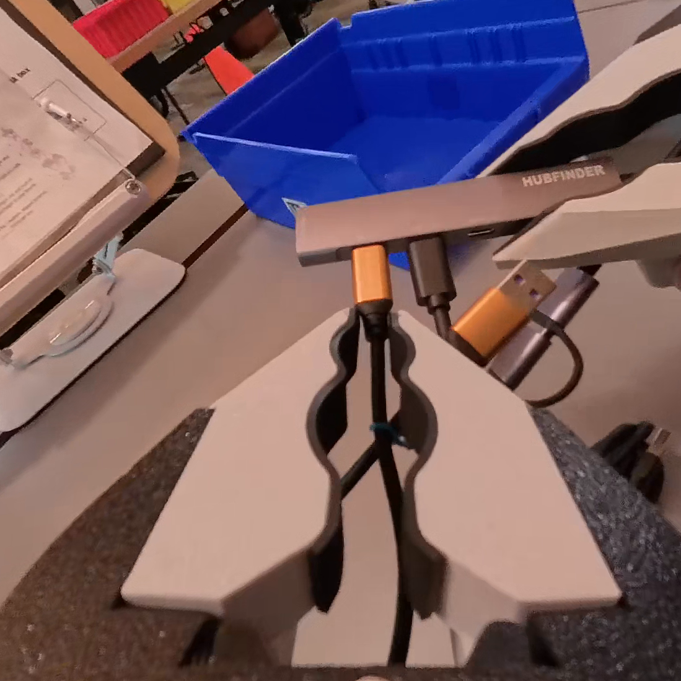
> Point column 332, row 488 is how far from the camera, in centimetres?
7.9
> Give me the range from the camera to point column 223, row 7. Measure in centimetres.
198.7
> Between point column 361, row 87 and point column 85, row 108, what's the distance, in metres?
0.284
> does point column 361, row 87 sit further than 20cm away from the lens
yes
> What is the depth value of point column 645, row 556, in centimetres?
6.5
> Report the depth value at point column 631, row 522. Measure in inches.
2.8
